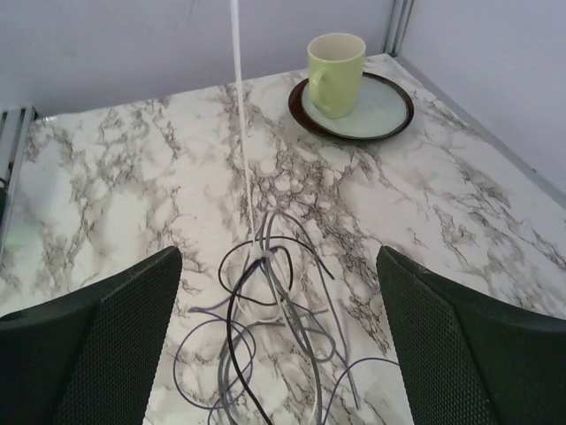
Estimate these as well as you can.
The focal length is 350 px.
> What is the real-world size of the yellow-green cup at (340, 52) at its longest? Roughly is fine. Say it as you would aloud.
Twelve centimetres.
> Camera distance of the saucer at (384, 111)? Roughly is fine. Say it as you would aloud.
Fifty-six centimetres.
